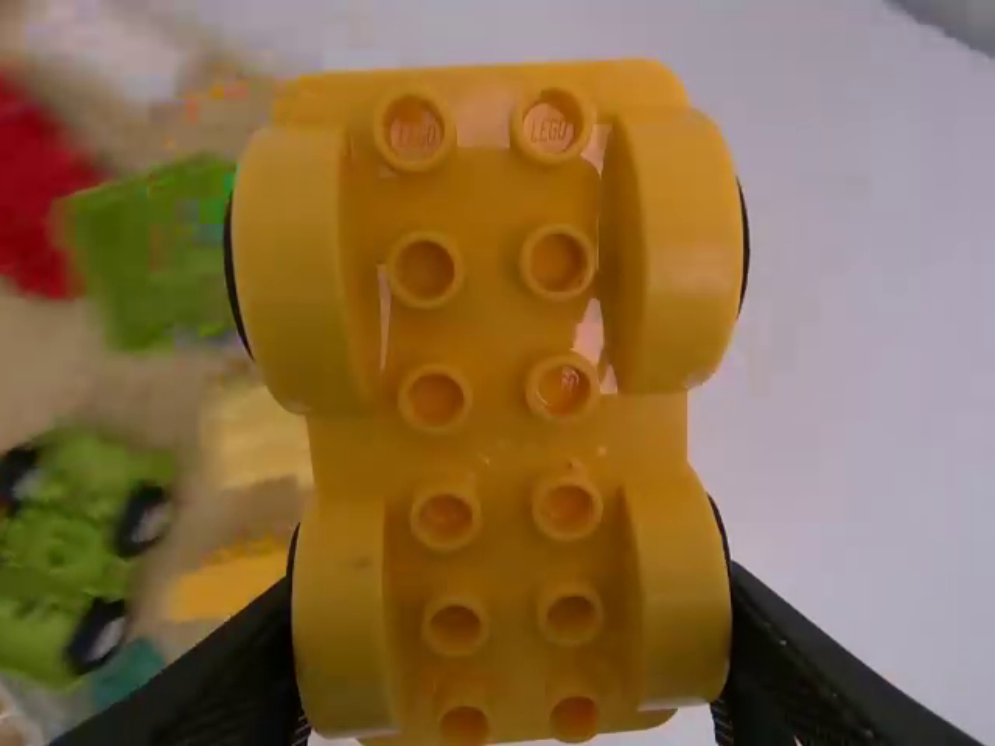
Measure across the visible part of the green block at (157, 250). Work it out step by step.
Physical span ≈ 6.1 cm
Edges: (144, 173), (173, 337)
Span in the image = √((173 - 144)² + (337 - 173)²) = 167 px
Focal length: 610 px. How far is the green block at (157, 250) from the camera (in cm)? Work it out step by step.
Distance = focal length × physical span / span in the image = 610 × 6.1 / 167 = 22.3 cm
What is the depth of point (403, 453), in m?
0.079
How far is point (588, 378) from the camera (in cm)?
7.6
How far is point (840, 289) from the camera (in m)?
0.279
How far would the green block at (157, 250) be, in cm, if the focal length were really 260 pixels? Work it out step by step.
Distance = focal length × physical span / span in the image = 260 × 6.1 / 167 = 9.5 cm
